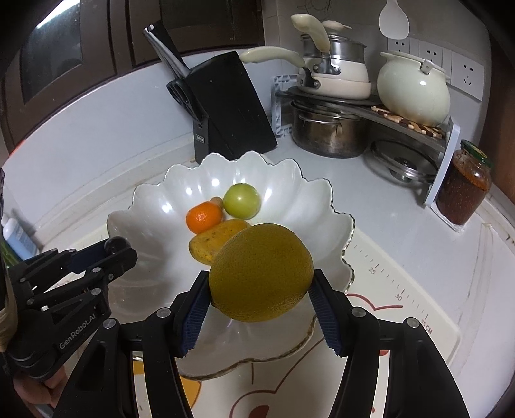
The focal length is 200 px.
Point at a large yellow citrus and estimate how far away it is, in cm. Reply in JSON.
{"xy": [261, 272], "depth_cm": 9.2}
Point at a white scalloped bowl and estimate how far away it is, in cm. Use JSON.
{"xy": [297, 204], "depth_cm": 24.9}
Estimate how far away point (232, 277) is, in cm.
9.4
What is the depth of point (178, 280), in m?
0.21
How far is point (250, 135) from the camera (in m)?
0.37
